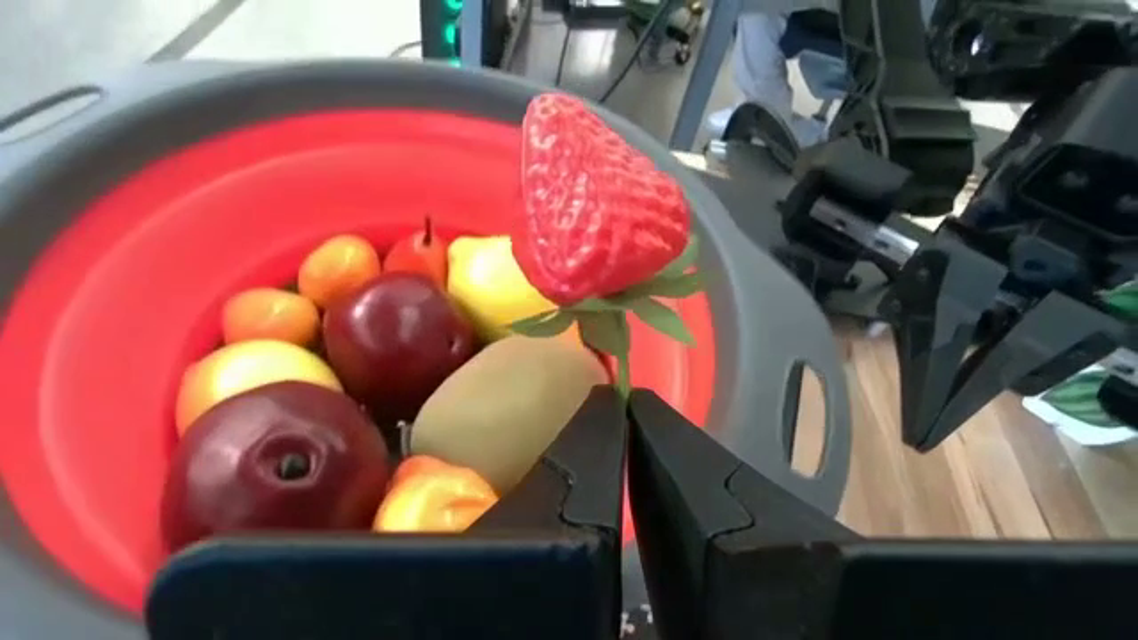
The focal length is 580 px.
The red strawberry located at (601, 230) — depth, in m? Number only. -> 0.093
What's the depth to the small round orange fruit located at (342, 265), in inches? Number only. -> 7.8
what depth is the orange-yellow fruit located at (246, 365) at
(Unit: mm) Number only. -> 159
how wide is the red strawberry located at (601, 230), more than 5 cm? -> no
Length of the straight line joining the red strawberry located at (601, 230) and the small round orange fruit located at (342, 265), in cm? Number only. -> 13.4
